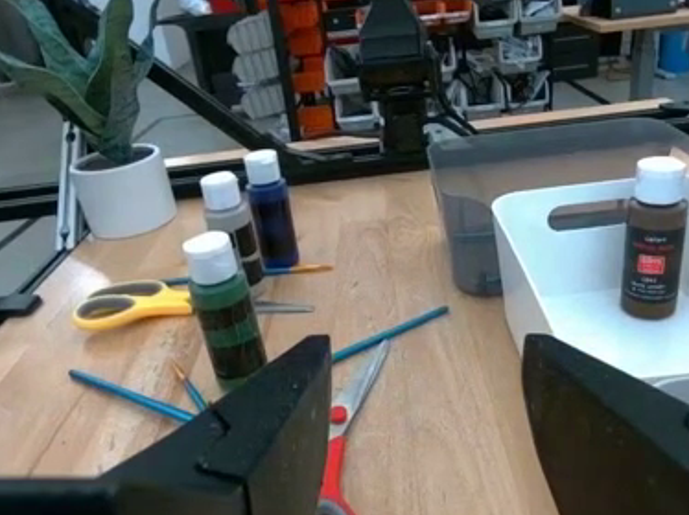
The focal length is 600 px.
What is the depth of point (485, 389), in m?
0.344
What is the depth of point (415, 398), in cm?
34.5
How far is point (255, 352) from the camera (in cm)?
36.0
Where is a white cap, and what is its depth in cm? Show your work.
Location: (662, 170)
Edge pixels: (657, 205), (662, 158)
Span in pixels = sqrt((662 - 657)^2 + (205 - 158)^2) = 47 px
True span: about 2.8 cm
Depth = focal length * true span / span in pixels = 600 * 2.8 / 47 = 35.7 cm
